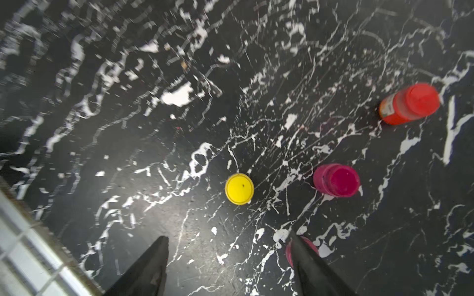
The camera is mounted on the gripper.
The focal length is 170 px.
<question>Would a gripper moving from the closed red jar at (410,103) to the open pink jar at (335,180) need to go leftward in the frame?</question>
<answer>Yes.</answer>
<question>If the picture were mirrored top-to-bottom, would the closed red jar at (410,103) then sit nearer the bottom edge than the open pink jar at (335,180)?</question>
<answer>Yes.</answer>
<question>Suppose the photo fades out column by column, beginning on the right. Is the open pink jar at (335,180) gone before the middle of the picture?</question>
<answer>Yes.</answer>
